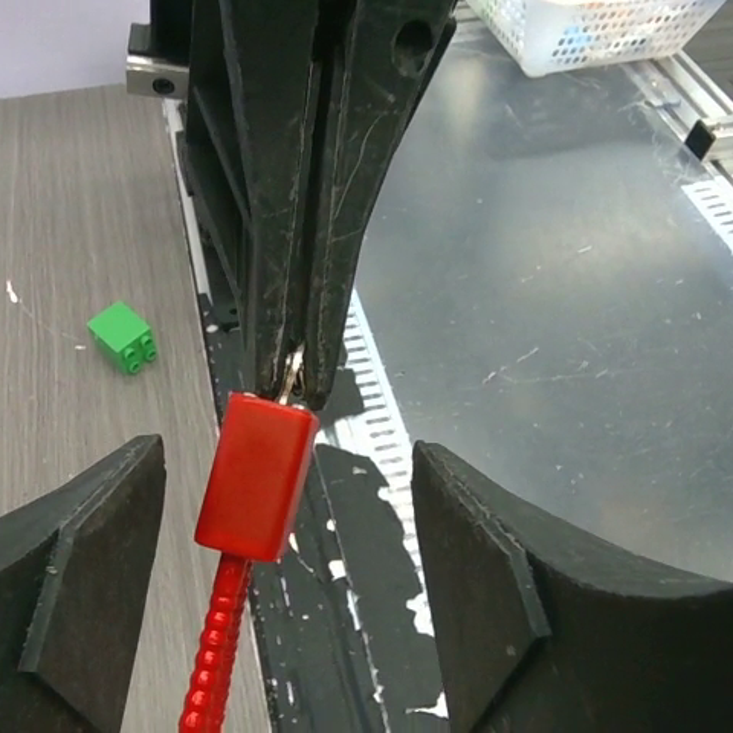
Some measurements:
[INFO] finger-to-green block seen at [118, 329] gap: 368 mm.
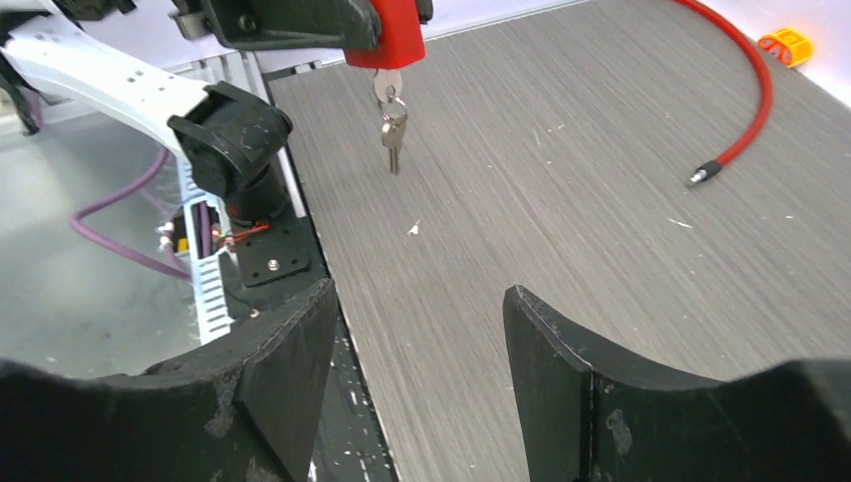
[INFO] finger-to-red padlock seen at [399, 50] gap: 86 mm.
